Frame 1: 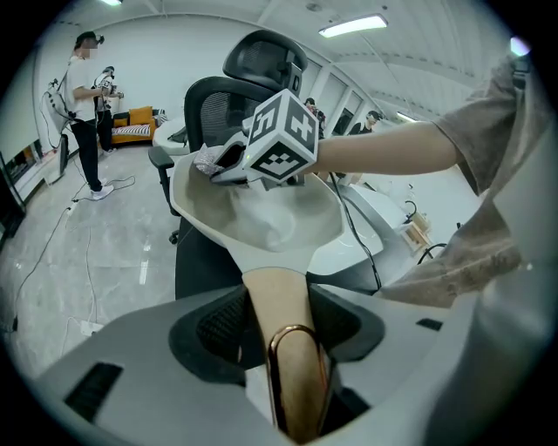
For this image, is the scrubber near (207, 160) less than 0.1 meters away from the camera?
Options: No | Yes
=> No
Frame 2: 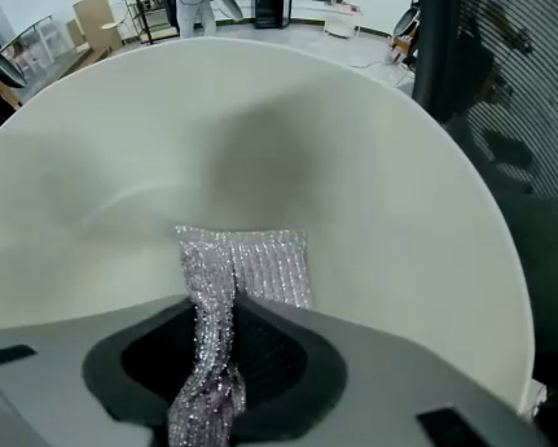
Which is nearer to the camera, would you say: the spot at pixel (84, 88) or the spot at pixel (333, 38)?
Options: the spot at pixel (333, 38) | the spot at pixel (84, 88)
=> the spot at pixel (84, 88)
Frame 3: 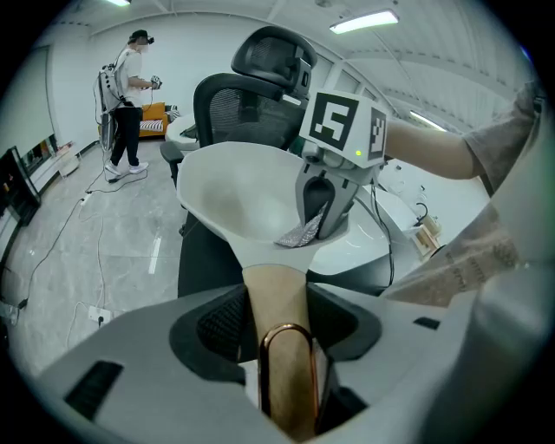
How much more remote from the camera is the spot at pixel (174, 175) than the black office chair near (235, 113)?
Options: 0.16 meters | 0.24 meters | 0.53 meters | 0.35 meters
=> 0.24 meters
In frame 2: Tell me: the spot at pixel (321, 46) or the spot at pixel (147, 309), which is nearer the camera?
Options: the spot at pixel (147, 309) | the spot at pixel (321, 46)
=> the spot at pixel (147, 309)
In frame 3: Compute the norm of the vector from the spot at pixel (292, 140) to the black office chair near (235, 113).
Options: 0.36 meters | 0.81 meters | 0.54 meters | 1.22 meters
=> 0.36 meters
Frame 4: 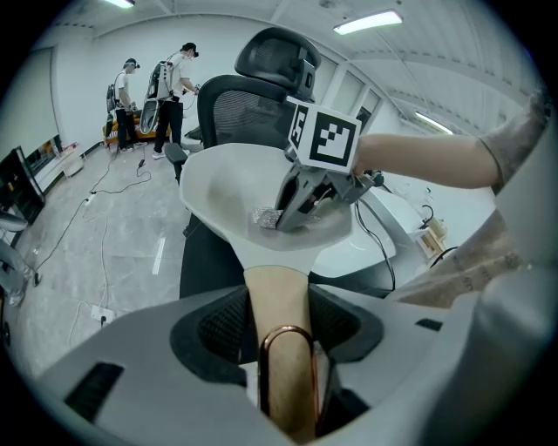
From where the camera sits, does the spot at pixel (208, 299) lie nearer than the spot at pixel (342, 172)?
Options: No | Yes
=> Yes
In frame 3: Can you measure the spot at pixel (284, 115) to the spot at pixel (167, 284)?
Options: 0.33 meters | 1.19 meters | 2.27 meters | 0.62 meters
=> 1.19 meters
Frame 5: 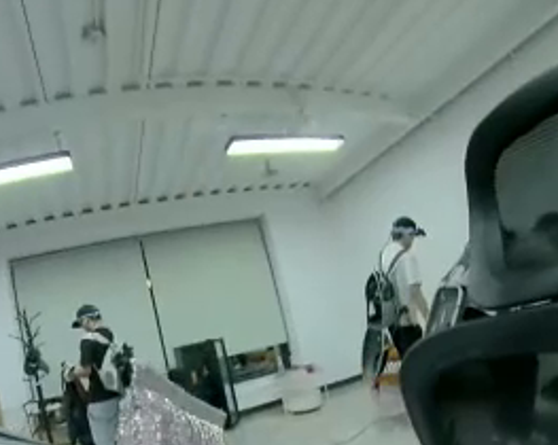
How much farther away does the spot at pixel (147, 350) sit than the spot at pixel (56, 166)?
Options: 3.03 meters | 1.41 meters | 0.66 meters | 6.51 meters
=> 1.41 meters
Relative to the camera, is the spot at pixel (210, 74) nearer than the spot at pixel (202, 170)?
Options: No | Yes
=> Yes
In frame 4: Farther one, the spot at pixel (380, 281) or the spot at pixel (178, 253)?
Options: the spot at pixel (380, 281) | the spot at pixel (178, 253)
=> the spot at pixel (178, 253)
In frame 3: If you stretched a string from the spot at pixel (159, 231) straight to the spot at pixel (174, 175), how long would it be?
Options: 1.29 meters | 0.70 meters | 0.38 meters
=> 0.70 meters
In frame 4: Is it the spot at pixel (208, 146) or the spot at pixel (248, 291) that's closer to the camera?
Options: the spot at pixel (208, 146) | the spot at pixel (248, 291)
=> the spot at pixel (248, 291)
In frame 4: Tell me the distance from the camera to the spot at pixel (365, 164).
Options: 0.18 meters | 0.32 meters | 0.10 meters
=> 0.18 meters
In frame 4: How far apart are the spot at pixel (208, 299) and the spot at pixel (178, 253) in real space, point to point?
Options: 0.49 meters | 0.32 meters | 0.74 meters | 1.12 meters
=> 1.12 meters
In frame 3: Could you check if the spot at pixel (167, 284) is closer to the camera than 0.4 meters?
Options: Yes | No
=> No
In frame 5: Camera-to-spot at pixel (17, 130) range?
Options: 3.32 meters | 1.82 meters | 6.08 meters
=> 1.82 meters
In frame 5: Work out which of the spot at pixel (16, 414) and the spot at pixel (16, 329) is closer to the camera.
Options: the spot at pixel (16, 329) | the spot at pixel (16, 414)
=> the spot at pixel (16, 414)
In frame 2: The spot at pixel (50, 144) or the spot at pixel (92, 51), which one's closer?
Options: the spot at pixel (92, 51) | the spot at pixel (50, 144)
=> the spot at pixel (50, 144)
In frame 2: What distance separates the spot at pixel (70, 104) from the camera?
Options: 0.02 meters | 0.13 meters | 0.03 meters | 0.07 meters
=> 0.07 meters
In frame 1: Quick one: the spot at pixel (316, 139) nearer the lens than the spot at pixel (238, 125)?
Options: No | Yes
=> Yes
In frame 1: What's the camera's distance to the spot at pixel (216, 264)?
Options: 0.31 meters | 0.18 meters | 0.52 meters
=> 0.18 meters
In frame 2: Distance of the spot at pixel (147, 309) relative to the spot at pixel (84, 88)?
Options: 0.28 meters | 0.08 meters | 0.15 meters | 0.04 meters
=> 0.15 meters
